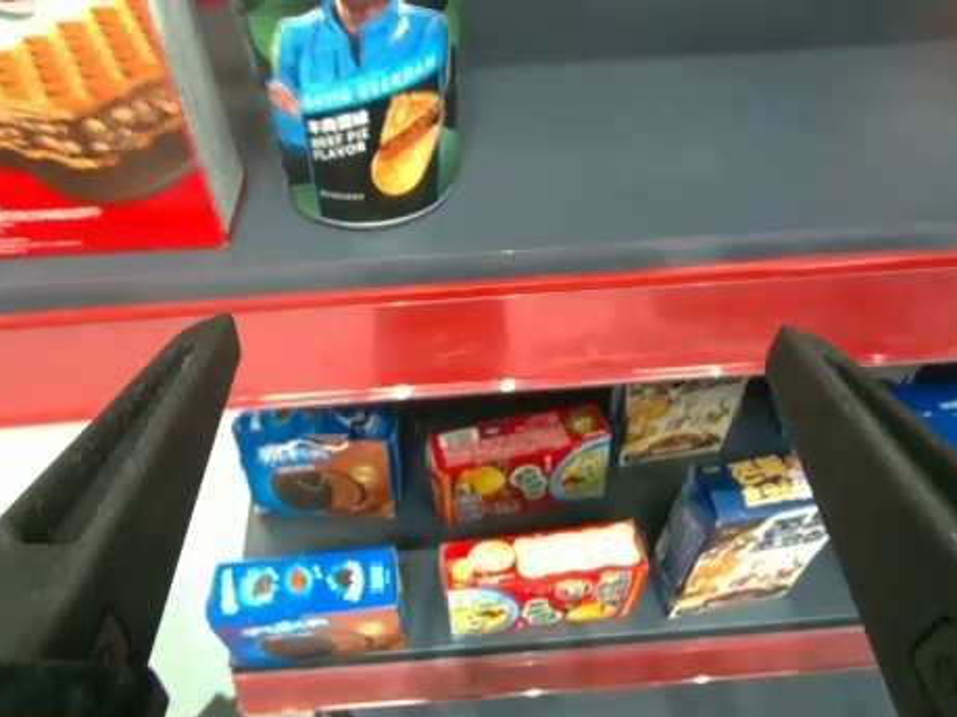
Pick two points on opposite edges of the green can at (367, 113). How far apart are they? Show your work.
Physical size ≈ 6.1 cm
Edge pixels: (272, 113), (455, 113)
Size in the image = 455 - 272 = 183 px
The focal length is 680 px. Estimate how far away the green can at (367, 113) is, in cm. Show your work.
Distance from the camera = focal length × physical size / size in the image = 680 × 6.1 / 183 = 22.7 cm
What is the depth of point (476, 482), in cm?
56.9
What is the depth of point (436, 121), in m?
0.230
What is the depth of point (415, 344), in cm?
24.0
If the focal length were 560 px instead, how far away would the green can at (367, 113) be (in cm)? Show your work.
Distance from the camera = focal length × physical size / size in the image = 560 × 6.1 / 183 = 18.7 cm
